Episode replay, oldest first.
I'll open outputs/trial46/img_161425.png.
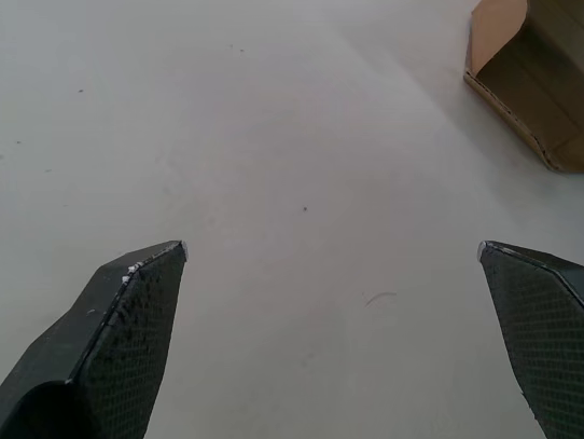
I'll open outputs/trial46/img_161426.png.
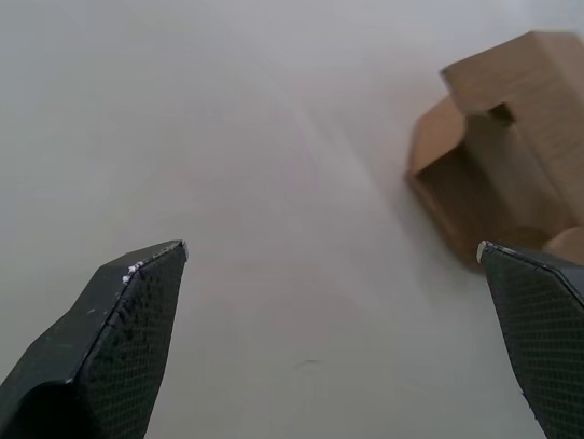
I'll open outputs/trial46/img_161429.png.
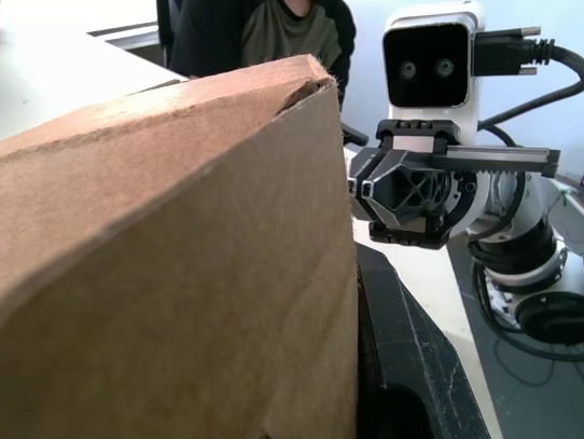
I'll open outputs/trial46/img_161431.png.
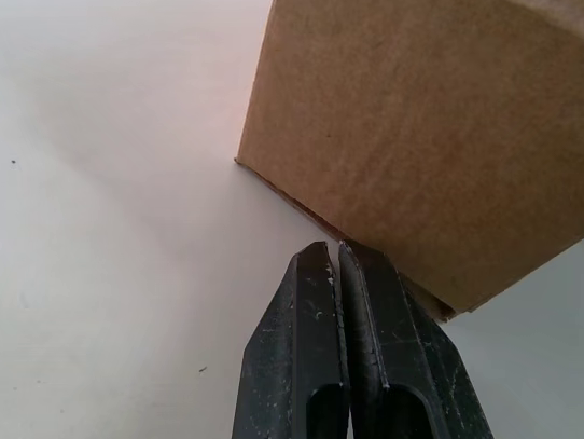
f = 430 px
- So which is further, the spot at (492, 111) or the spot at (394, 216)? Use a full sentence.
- Between the spot at (492, 111) and the spot at (394, 216), the one lying at greater depth is the spot at (394, 216).
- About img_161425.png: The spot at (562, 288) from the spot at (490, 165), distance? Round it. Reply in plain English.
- Straight-line distance, the spot at (562, 288) to the spot at (490, 165): 14 cm.
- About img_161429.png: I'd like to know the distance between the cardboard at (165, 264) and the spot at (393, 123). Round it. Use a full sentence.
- From the cardboard at (165, 264) to the spot at (393, 123) it is 19 cm.
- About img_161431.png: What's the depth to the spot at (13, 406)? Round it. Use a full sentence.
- The depth of the spot at (13, 406) is 8 cm.
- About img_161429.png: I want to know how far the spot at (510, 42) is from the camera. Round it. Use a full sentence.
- Relative to the camera, the spot at (510, 42) sits at a depth of 20 cm.
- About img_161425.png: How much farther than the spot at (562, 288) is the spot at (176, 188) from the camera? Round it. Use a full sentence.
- Along the optical axis, the spot at (176, 188) lies beyond the spot at (562, 288) by 8 cm.
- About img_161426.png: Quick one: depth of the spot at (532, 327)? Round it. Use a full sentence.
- The depth of the spot at (532, 327) is 8 cm.
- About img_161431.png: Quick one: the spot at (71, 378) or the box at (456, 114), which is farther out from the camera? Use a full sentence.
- Between the box at (456, 114) and the spot at (71, 378), the object deeper in the scene is the spot at (71, 378).
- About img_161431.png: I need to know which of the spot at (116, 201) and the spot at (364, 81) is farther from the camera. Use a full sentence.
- Of the spot at (116, 201) and the spot at (364, 81), the one farther from the camera is the spot at (116, 201).
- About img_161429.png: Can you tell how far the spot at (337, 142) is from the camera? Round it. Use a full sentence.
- Seen from the camera, the spot at (337, 142) lies at a depth of 7 cm.
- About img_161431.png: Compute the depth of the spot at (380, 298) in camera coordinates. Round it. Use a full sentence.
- The camera is separated from the spot at (380, 298) by 7 cm.
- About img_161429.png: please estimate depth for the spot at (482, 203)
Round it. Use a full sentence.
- From the lens, the spot at (482, 203) is about 22 cm away.
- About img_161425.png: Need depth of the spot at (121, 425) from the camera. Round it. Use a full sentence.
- The spot at (121, 425) has a depth from the camera of 7 cm.
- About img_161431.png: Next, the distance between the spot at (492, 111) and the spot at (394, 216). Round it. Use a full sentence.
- The distance separating the spot at (492, 111) and the spot at (394, 216) is roughly 3 cm.
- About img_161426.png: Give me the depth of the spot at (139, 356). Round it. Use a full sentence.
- The distance from the camera to the spot at (139, 356) is 7 cm.
